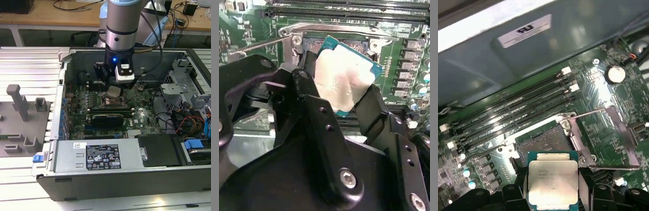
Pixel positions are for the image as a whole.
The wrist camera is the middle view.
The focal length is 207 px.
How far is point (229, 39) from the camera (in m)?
0.190
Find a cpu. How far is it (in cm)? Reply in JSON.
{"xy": [347, 78], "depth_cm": 14.5}
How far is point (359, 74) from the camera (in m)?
0.143
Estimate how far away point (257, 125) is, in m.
0.243
